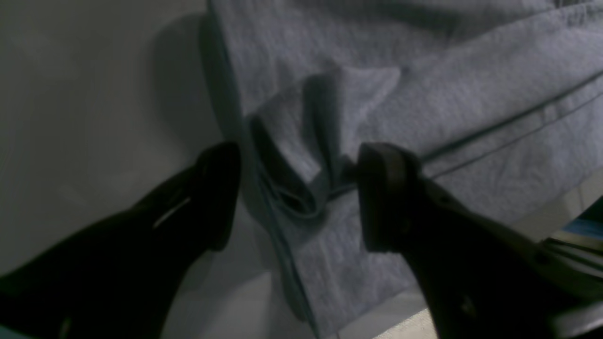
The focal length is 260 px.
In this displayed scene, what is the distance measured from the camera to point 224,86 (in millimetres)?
140

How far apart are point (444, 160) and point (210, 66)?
0.495 ft

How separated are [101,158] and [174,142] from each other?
34 mm

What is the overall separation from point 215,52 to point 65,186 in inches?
3.92

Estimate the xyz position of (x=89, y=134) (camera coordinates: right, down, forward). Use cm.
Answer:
(-10.6, -1.8, 12.4)

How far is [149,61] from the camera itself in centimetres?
12.9

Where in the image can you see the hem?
[301,188]

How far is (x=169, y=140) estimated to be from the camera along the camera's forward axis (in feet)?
0.443

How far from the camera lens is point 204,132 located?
0.459 feet

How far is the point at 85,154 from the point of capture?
12.4 centimetres

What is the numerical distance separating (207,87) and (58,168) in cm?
8.1

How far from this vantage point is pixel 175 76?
134mm

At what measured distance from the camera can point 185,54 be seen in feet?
0.440

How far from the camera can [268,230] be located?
0.141 metres

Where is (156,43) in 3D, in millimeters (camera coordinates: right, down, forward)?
(-76, -66, 129)
